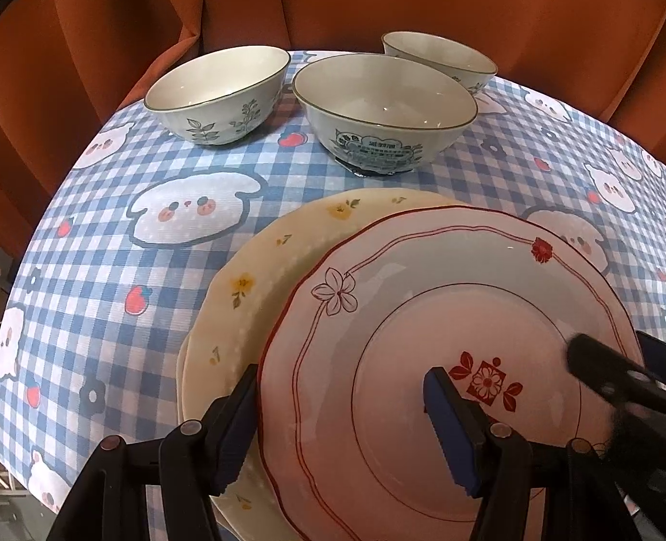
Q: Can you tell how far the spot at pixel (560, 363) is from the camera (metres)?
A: Approximately 0.109 metres.
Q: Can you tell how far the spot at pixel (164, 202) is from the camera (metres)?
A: Approximately 0.209 metres.
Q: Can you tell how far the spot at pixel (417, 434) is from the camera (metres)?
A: Approximately 0.105 metres.
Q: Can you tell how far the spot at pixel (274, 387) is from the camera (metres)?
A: Approximately 0.099 metres.
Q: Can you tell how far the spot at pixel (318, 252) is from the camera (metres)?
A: Approximately 0.135 metres.
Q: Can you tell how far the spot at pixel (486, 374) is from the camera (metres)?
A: Approximately 0.114 metres.
